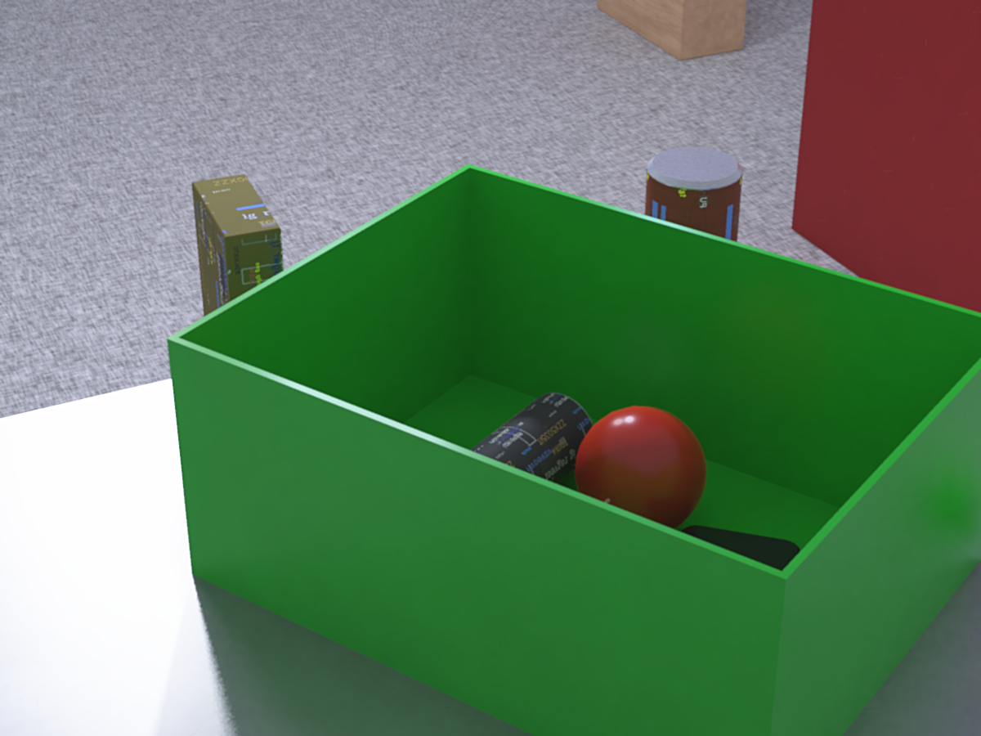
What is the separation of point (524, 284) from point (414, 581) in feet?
1.06

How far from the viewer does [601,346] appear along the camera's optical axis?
1.26 meters

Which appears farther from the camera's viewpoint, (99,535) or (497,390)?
(497,390)

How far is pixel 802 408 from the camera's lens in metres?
1.18

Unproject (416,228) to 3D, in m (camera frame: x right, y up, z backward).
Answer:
(-0.050, 0.094, -1.231)

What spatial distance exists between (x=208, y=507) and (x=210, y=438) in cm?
5.2

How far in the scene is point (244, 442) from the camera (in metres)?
1.06

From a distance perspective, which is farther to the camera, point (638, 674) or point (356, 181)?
point (356, 181)

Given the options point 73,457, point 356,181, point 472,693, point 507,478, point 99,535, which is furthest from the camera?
point 356,181

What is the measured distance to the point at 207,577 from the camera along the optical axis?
1.14 meters

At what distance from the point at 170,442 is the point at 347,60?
3.13m

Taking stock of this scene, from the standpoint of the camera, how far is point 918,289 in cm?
319.7

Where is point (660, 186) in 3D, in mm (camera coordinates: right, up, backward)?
(131, 140, -1397)

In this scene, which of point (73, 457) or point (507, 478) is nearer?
point (507, 478)

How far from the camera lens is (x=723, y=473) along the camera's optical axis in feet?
4.05

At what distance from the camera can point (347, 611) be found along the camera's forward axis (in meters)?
1.07

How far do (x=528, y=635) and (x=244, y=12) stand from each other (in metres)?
3.81

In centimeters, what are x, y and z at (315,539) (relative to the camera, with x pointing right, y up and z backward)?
(-10.1, -9.9, -105.6)

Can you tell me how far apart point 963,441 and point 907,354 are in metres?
0.09

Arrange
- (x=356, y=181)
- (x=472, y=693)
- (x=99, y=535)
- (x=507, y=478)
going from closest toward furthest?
(x=507, y=478)
(x=472, y=693)
(x=99, y=535)
(x=356, y=181)

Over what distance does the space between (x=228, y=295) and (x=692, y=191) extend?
15.05 inches

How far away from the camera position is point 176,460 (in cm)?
125.5

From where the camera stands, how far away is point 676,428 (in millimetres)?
1141
